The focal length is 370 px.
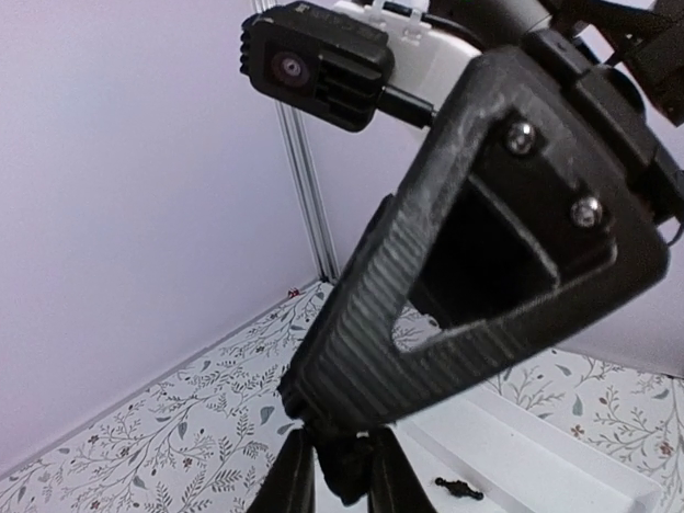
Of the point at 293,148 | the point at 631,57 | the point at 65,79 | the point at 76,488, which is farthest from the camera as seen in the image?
the point at 293,148

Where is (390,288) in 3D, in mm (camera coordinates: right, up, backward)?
(7, -5, -57)

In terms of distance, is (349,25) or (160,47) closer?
(349,25)

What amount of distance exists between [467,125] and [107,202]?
0.548 meters

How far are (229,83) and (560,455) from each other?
0.697 metres

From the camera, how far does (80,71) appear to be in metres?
0.399

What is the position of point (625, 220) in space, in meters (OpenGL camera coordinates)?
(0.053, 0.007, -0.056)

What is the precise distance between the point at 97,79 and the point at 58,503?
58.2cm

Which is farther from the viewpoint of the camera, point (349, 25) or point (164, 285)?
point (164, 285)

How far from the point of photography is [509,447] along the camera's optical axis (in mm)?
313

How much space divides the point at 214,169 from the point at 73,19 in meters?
0.343

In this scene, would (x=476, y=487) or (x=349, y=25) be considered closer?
(x=349, y=25)

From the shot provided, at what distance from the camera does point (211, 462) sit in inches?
14.60

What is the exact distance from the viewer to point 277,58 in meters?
0.116

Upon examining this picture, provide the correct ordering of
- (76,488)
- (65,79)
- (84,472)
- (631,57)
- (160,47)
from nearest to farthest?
1. (631,57)
2. (76,488)
3. (84,472)
4. (65,79)
5. (160,47)

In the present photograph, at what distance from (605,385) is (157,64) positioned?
75.4cm

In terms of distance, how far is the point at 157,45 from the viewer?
1.547 feet

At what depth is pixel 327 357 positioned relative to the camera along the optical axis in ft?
0.177

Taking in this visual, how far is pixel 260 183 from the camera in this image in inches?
25.68

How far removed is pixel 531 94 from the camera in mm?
61

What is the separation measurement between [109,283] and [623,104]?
593 mm

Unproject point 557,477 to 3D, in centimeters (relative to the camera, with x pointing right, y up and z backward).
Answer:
(19.9, -20.4, -26.5)

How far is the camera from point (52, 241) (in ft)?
1.361
